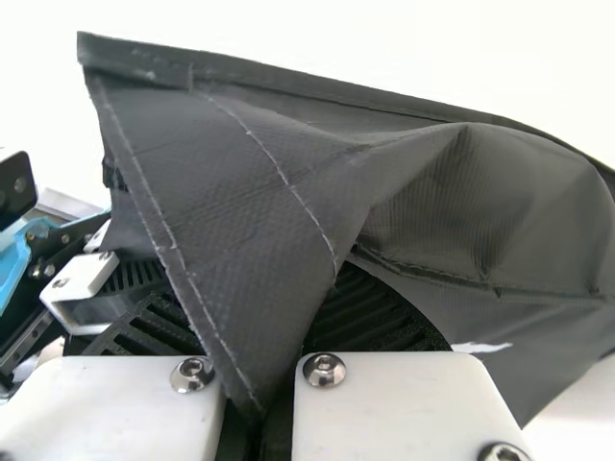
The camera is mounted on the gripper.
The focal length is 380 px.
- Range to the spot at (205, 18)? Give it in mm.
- 540 mm
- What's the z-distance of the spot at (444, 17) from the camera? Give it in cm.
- 45.2 cm
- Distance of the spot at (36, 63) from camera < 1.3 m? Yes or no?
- yes
